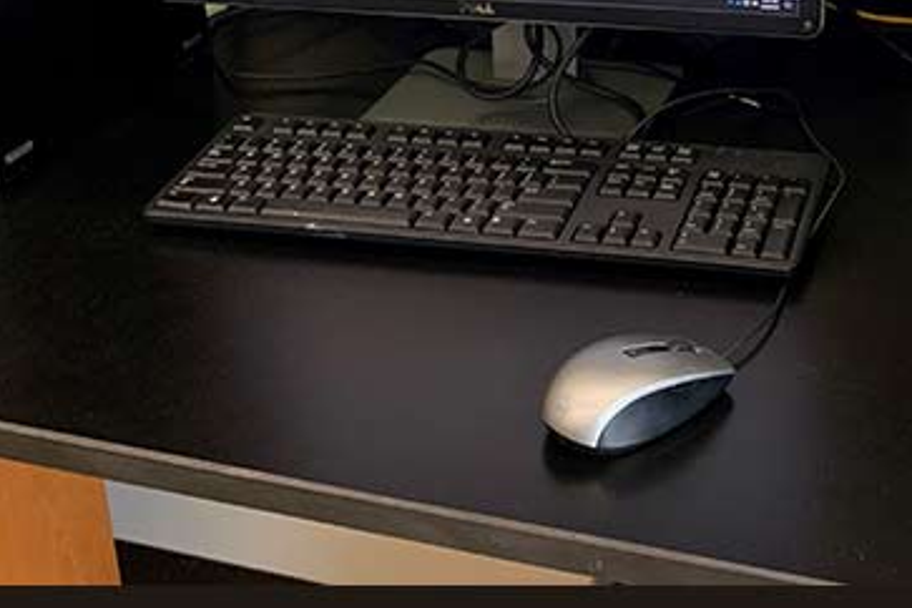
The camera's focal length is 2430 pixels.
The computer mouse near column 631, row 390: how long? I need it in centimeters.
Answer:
10.9 centimeters, roughly.
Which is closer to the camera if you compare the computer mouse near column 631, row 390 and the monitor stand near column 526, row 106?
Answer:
the computer mouse
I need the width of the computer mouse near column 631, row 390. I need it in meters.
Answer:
0.063 meters, roughly.
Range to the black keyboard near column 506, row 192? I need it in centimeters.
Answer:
158.6 centimeters from the camera.
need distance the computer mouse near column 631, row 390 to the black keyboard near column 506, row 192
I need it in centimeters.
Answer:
Straight line: 25.8 centimeters.
